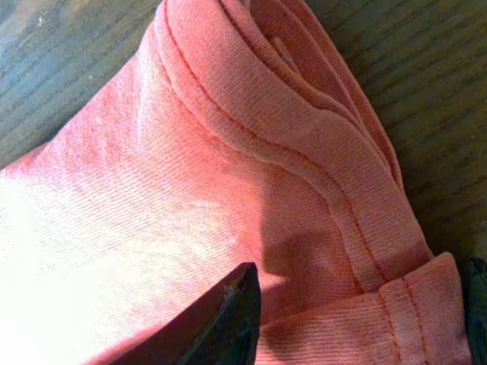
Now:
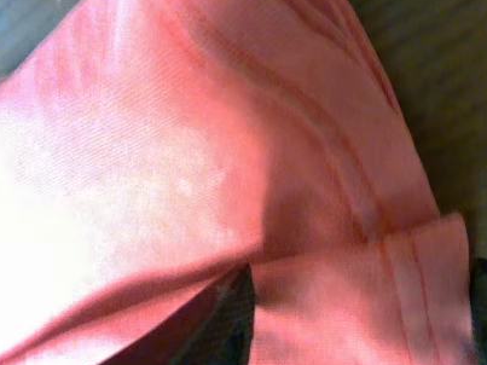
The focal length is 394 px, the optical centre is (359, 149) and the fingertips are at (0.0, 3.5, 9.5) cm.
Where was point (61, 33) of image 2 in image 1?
[89, 113]
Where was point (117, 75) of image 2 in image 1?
[139, 156]
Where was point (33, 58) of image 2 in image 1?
[63, 136]
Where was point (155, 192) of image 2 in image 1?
[170, 258]
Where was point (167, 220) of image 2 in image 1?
[181, 284]
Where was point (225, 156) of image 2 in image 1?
[236, 224]
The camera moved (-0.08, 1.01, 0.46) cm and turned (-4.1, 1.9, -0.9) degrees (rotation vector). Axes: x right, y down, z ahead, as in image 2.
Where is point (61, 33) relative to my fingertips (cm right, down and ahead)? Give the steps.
Match in image 1: (89, 113)
Lens distortion: small
With the camera's turn undone = (89, 113) rotated by (4.1, -1.9, 0.9) degrees = (67, 79)
Parallax in y = 79 - 33 = 46 px
Pixels from centre = 79 - 149 = -70 px
Depth = (focal length × move down - pixels from centre × move ahead) / parallax = (394 × 1.01 - (-70) × 0.46) / 46 = (397.94 - (-32.2)) / 46 = 430.14 / 46 = 9.4 cm
Right of the camera = (x - centre x) × depth / focal length = (61 - 359) × 9.4 / 394 = -7.1 cm
Down from the camera = (y - centre y) × depth / focal length = (33 - 149) × 9.4 / 394 = -2.8 cm
From the fingertips = (right, down, depth) - fingertips = (-7.1, -2.8, 9.4) - (0.0, 3.5, 9.5) = (-7.1, -6.3, -0.1) cm
If I closed now, would that point be between the fingertips? no
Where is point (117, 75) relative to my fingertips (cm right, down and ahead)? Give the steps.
Match in image 1: (139, 156)
Lens distortion: small
With the camera's turn undone = (139, 156) rotated by (4.1, -1.9, 0.9) degrees = (121, 124)
Parallax in y = 124 - 75 = 49 px
Pixels from centre = 124 - 149 = -25 px
Depth = (focal length × move down - pixels from centre × move ahead) / parallax = (394 × 1.01 - (-25) × 0.46) / 49 = (397.94 - (-11.5)) / 49 = 409.44 / 49 = 8.4 cm
Right of the camera = (x - centre x) × depth / focal length = (117 - 359) × 8.4 / 394 = -5.2 cm
Down from the camera = (y - centre y) × depth / focal length = (75 - 149) × 8.4 / 394 = -1.6 cm
From the fingertips = (right, down, depth) - fingertips = (-5.2, -1.6, 8.4) - (0.0, 3.5, 9.5) = (-5.2, -5.1, -1.1) cm
If I closed now, would that point be between the fingertips? no
